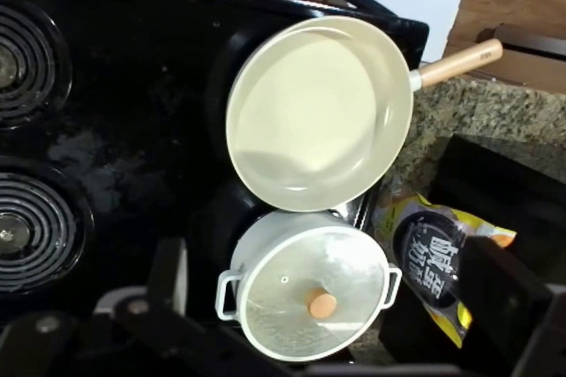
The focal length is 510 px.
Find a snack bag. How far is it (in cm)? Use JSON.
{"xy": [429, 258], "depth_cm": 83.5}
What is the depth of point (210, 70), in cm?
73.1
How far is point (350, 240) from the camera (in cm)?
79.2
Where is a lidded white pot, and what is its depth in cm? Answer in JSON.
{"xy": [297, 292], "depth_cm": 80.8}
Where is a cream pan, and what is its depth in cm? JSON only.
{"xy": [314, 97], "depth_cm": 77.3}
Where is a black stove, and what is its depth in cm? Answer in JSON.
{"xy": [129, 132], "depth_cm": 74.0}
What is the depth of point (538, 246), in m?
0.731
